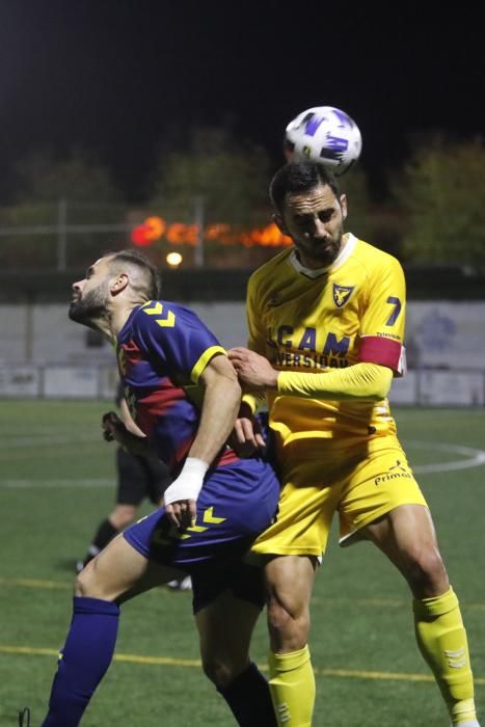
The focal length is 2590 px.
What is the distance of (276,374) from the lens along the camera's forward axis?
10358 mm

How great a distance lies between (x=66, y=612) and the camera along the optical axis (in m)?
18.6

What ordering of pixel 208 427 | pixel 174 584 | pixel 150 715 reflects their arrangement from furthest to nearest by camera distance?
pixel 174 584 → pixel 150 715 → pixel 208 427

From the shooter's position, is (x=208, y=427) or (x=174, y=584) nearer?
(x=208, y=427)

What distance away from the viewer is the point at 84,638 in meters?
9.49

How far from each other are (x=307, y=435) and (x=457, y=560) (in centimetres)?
1256

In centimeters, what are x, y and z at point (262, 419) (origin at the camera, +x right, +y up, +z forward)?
(8, -24, 1109)

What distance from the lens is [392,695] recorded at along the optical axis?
1397cm

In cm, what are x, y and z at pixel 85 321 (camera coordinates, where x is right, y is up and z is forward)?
(-63, 17, 1035)

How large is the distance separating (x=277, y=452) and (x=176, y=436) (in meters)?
1.04

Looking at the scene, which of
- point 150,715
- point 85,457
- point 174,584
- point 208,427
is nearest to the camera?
point 208,427

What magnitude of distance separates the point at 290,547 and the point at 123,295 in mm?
1211

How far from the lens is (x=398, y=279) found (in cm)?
1074

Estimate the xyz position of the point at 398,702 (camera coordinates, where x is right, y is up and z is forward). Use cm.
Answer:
(82, -179, 1365)

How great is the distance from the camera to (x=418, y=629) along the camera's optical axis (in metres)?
10.8

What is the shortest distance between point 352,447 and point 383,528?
1.30 feet

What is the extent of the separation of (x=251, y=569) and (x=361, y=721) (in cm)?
266

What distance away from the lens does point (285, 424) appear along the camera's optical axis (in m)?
11.0

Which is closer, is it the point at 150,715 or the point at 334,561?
the point at 150,715

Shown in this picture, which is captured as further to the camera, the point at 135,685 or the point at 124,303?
the point at 135,685

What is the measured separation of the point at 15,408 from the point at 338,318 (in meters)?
68.9

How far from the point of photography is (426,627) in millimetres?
10745

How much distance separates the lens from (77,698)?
372 inches
